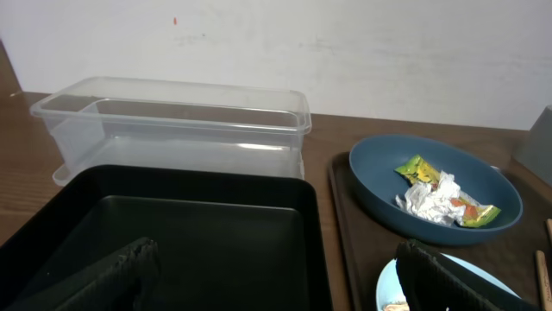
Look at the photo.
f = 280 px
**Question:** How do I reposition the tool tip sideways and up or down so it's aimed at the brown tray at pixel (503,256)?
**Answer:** Right by 9.8 inches / down by 6.4 inches

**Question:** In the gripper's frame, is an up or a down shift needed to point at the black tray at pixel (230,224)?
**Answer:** Down

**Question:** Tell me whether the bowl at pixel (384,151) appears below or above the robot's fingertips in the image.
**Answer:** Above

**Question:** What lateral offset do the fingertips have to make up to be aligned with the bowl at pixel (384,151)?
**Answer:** Right by 6.5 inches

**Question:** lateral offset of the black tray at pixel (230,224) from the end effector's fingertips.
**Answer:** Left by 2.1 inches

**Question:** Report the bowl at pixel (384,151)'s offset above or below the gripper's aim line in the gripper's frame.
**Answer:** Down by 4.5 inches

